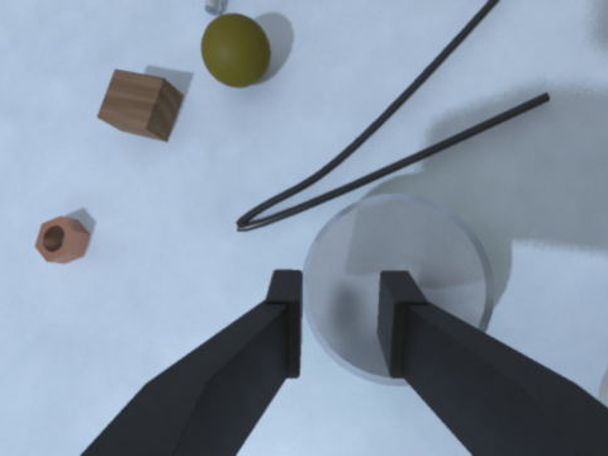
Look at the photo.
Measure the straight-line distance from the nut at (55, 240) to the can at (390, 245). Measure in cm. 21.9 centimeters
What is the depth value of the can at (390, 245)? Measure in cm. 17.7 centimeters
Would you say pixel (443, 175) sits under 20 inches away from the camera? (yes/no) yes
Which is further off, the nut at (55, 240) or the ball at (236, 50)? the nut
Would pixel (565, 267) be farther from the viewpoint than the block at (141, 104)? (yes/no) no
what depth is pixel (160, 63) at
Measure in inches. 10.9 inches
